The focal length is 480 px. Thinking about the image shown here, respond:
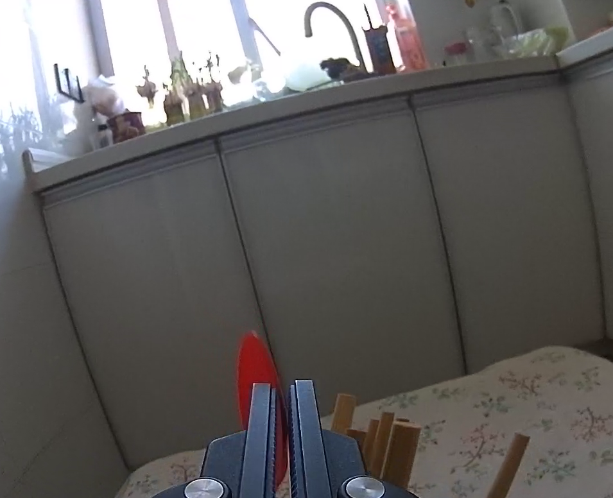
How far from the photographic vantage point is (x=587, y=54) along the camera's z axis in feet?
2.609

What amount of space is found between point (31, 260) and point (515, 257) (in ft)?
3.155

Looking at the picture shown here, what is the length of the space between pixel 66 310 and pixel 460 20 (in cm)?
143.2

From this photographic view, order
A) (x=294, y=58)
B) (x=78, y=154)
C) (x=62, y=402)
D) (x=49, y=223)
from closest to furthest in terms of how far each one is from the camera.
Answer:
(x=62, y=402)
(x=49, y=223)
(x=78, y=154)
(x=294, y=58)

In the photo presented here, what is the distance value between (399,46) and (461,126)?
0.663 metres

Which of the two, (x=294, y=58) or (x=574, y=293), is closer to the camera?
(x=574, y=293)

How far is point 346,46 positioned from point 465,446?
3.745 feet

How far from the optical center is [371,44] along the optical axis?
140.0cm

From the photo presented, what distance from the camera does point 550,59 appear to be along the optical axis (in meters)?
0.900

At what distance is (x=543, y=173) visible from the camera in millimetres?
935

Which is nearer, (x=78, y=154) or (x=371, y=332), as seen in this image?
(x=371, y=332)

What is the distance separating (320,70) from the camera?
1.261m

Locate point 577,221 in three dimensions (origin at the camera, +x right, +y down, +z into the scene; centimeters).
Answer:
(60.6, -6.7, 95.1)

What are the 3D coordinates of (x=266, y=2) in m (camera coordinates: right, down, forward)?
(-0.126, -0.841, 1.479)

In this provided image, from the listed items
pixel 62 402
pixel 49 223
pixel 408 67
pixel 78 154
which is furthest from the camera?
pixel 408 67

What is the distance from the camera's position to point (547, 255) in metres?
0.953

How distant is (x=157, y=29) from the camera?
4.776 feet

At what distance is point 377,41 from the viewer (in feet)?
4.588

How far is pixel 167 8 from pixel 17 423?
1390 millimetres

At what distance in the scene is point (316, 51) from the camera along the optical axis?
4.061 feet

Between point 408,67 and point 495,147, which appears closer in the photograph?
point 495,147

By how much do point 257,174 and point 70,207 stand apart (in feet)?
1.236

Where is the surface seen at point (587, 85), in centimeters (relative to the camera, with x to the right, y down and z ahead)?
(59.5, -34.9, 84.5)
